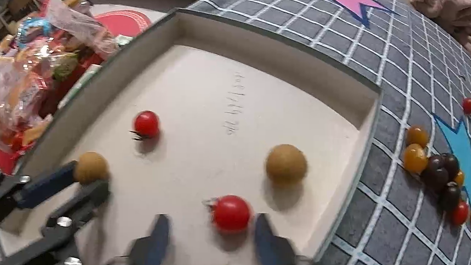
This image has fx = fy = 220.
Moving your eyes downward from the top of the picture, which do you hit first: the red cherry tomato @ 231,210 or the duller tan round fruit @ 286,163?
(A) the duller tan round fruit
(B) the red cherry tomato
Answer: A
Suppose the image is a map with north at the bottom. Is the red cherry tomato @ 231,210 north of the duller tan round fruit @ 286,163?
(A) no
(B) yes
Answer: B
